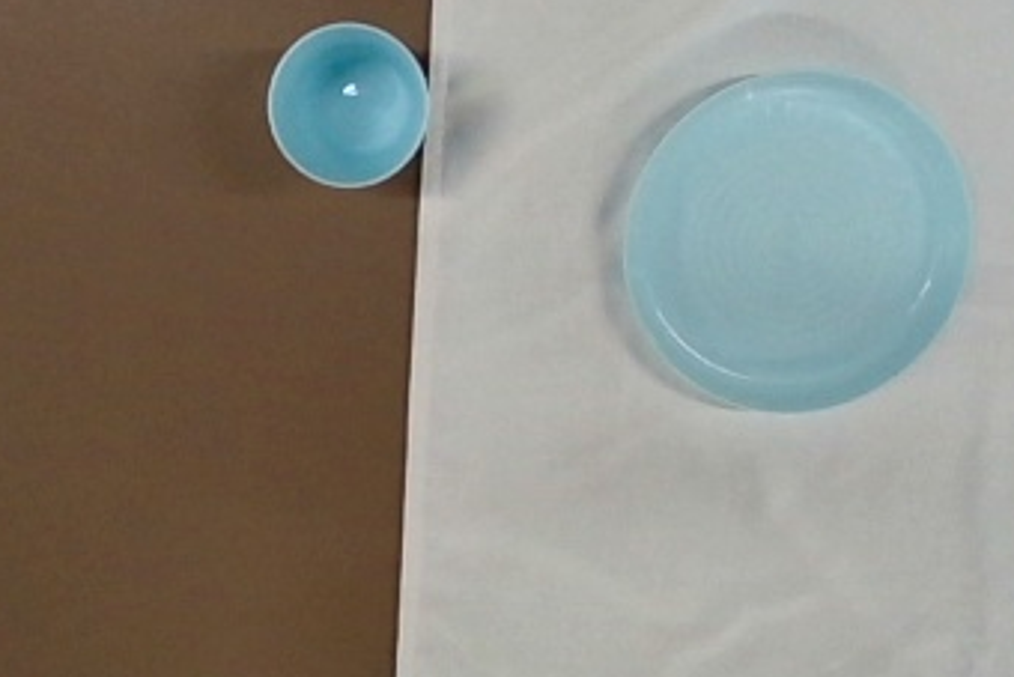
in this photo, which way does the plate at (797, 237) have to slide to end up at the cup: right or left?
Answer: left
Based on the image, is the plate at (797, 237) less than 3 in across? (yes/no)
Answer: No
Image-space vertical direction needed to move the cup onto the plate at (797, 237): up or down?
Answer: down
